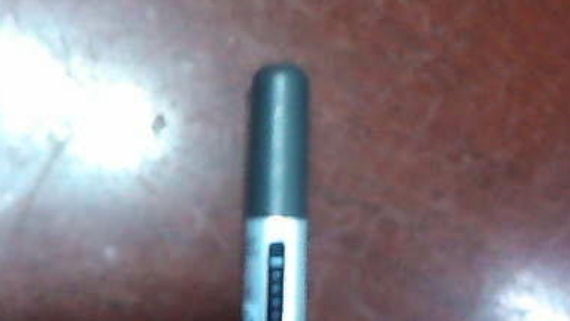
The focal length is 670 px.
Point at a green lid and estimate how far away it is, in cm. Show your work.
Pixel: (279, 88)
Opposite edges: (276, 215), (279, 65)
Apparent size = sqrt((279 - 276)**2 + (215 - 65)**2) = 150 px
Real size ~ 2.3 cm
Depth = focal length * real size / apparent size = 670 * 2.3 / 150 = 10.3 cm
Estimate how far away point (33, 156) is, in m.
0.105
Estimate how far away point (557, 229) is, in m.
0.115
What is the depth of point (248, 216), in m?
0.103
